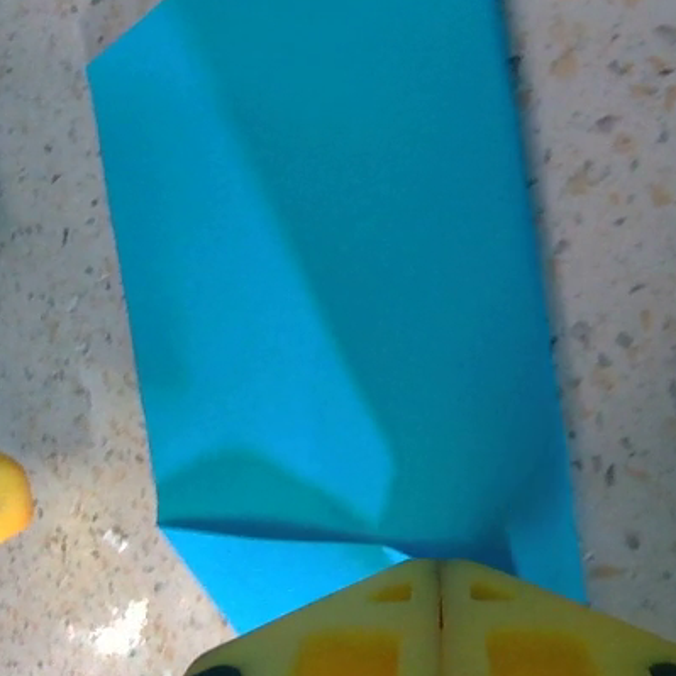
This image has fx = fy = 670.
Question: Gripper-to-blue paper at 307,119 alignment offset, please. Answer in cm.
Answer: 2.4 to the left, 5.7 up

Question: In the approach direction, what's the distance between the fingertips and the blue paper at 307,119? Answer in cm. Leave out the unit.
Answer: 5.4

